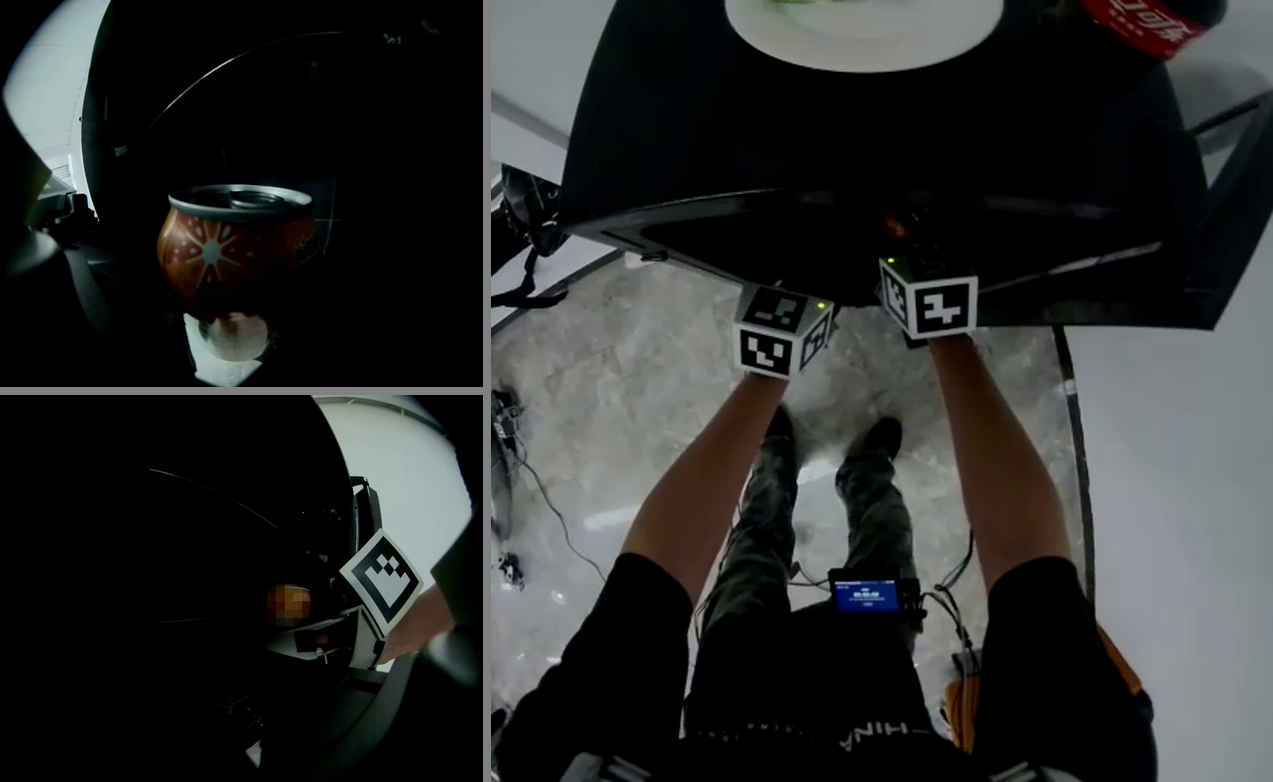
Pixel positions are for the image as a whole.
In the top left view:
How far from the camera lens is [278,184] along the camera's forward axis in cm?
26.8
